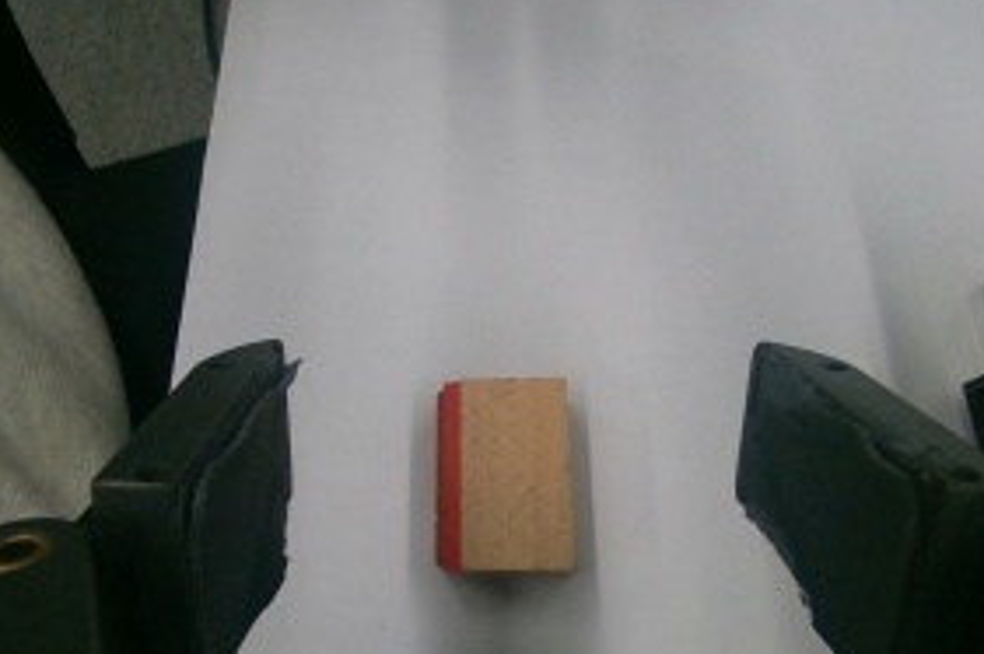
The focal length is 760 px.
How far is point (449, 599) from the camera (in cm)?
14.8
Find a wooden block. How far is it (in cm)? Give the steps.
Location: (506, 512)
Endpoints: (506, 379), (506, 571)
Apparent size = 571 - 379 = 192 px
Actual size ≈ 3.5 cm
Depth = focal length * actual size / apparent size = 760 * 3.5 / 192 = 13.9 cm
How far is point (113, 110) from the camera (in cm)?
98.8
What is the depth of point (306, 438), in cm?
16.2
